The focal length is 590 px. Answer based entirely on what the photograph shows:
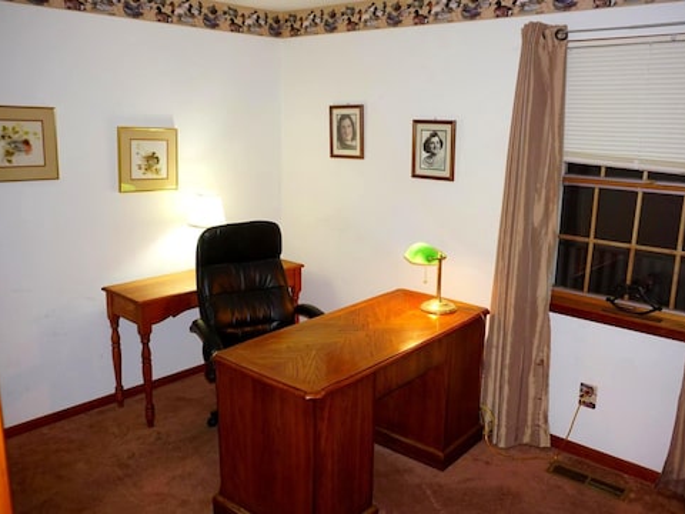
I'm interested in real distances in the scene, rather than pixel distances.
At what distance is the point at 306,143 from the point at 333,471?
2629 millimetres

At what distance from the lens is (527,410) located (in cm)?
332

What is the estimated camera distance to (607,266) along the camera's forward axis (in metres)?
3.16

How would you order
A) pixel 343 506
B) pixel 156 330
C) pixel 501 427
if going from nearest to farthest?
pixel 343 506, pixel 501 427, pixel 156 330

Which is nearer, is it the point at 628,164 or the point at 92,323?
the point at 628,164

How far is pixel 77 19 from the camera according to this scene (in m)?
3.36

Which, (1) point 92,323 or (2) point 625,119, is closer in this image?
(2) point 625,119

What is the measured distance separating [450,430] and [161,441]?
1655 millimetres

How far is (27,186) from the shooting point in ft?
10.9

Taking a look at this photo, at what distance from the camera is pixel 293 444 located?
2402mm

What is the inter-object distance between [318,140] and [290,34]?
808 mm

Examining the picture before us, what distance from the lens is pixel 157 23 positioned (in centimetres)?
372

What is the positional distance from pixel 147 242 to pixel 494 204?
2217 millimetres

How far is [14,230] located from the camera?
3.29 metres

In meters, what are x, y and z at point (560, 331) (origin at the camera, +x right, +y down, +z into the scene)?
(1.22, 0.42, 3.27)

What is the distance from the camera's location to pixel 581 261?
3281 millimetres

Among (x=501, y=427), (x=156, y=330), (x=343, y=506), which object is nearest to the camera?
(x=343, y=506)

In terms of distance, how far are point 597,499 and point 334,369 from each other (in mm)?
1560

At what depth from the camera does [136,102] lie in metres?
3.70

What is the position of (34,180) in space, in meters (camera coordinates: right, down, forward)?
(-1.70, -0.42, 3.33)

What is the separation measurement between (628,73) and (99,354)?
3442 millimetres

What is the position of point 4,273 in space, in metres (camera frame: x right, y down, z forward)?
(-1.85, 0.09, 3.30)

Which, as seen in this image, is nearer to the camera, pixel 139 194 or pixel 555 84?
pixel 555 84
